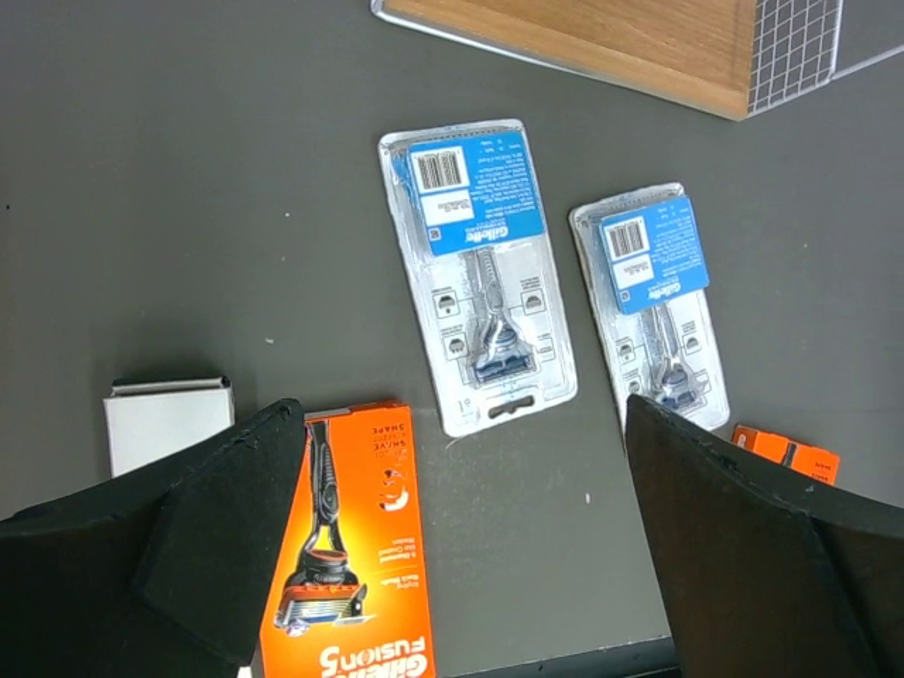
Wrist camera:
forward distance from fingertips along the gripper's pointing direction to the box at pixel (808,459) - 13.7 cm
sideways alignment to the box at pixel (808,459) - right by 28.7 cm
